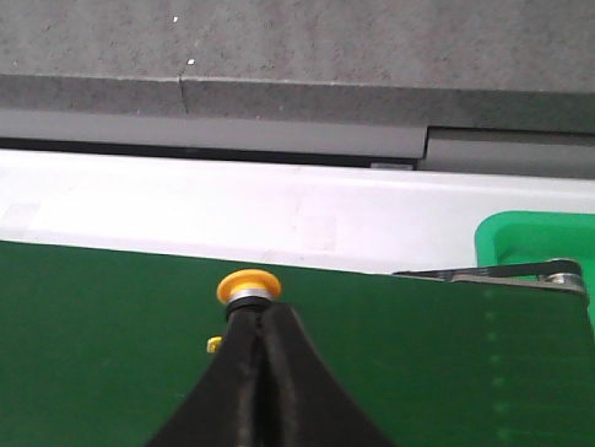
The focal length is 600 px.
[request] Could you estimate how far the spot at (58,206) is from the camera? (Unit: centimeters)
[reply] The spot at (58,206) sits about 51.8 cm away.
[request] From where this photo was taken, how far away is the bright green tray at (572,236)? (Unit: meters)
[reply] It's about 0.445 m away.
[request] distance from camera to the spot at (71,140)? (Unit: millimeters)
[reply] I'd estimate 558 mm.
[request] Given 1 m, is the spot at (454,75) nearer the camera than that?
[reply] yep
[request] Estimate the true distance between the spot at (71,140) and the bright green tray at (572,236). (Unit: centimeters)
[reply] I'd say 43.4 cm.
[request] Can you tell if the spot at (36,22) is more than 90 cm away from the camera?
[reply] nope
